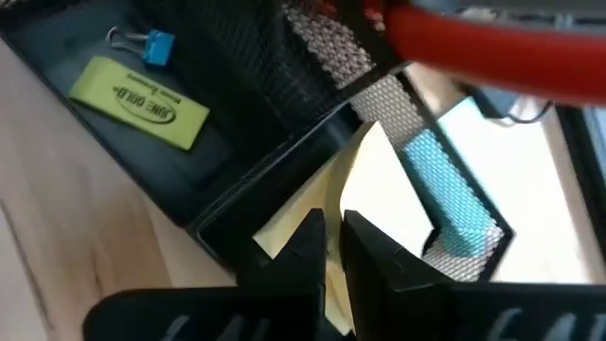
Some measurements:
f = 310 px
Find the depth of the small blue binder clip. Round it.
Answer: Roughly 13 cm.
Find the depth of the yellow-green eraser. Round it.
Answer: Roughly 12 cm.
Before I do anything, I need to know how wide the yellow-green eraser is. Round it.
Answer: Roughly 2 cm.
